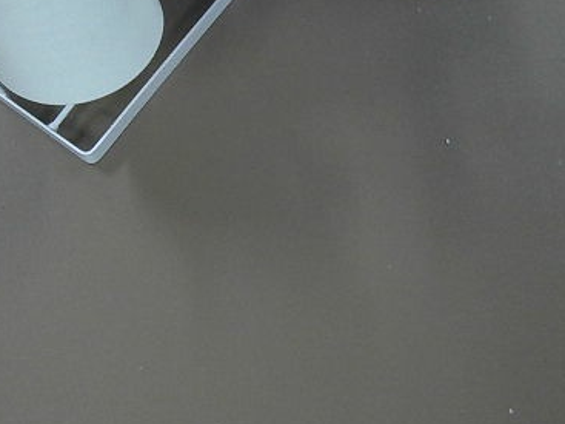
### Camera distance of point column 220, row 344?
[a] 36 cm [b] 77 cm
[a] 36 cm

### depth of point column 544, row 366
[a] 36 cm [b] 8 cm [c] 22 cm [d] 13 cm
[a] 36 cm

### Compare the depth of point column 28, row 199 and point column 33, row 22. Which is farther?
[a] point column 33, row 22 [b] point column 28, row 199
[b] point column 28, row 199

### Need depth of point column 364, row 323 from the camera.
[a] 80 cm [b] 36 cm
[b] 36 cm

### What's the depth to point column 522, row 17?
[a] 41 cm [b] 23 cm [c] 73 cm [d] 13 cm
[a] 41 cm

